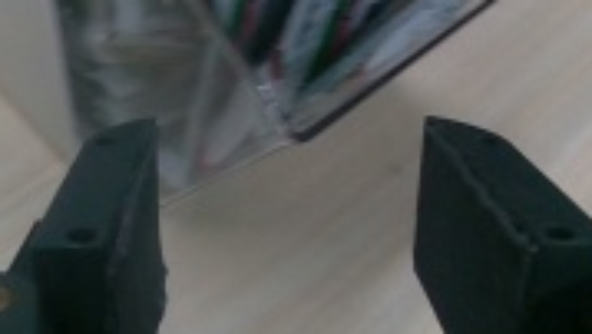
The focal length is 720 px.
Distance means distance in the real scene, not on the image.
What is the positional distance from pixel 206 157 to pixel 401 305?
0.267 feet

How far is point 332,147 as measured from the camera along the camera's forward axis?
0.269 meters

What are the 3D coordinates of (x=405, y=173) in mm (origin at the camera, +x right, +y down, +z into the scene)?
(39, 2, 268)

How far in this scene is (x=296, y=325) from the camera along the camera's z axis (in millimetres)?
220

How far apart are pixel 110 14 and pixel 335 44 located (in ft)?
0.208

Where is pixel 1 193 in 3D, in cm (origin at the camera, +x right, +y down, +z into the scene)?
(-9.5, 0.9, 22.3)

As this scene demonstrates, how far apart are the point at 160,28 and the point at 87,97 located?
4.0 cm

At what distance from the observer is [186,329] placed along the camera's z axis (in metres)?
0.211

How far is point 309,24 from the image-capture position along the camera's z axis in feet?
0.614

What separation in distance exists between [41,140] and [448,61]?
6.89 inches

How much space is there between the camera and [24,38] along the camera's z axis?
21.2 cm

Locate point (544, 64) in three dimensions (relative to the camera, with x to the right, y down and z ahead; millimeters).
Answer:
(108, -46, 327)

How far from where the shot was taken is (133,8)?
0.192 m

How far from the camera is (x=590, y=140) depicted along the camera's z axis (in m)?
0.300

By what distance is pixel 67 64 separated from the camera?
206 mm

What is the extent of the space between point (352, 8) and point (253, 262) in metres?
0.086

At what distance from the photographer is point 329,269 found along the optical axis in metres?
0.235
